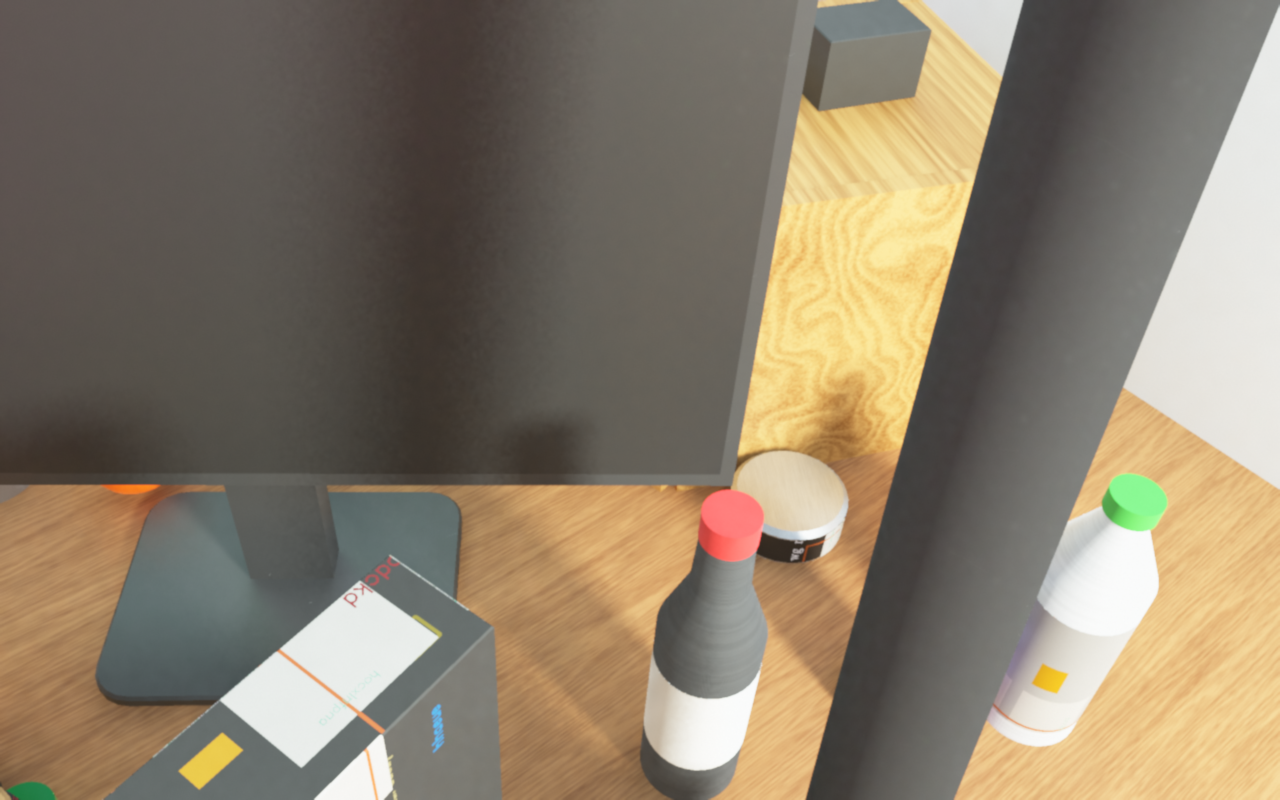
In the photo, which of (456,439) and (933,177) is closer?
(456,439)

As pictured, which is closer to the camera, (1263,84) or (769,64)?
(769,64)

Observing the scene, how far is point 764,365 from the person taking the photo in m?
0.793

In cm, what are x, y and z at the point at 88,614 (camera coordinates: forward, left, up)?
(75.1, 36.2, -14.1)

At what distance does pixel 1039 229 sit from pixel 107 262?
1.533 ft

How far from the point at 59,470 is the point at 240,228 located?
222mm

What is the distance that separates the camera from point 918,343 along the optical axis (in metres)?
0.826

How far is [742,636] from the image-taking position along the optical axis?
1.910 feet

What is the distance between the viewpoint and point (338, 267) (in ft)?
1.900

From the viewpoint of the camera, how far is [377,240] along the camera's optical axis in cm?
56.9

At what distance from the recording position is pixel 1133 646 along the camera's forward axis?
78.5cm

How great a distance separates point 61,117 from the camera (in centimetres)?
51.3

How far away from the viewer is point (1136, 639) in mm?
789

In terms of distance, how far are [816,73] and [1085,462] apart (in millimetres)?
514

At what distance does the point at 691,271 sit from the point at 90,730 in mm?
459

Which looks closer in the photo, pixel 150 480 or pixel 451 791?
pixel 451 791

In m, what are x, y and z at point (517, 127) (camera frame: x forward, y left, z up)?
(0.529, 0.057, 0.126)
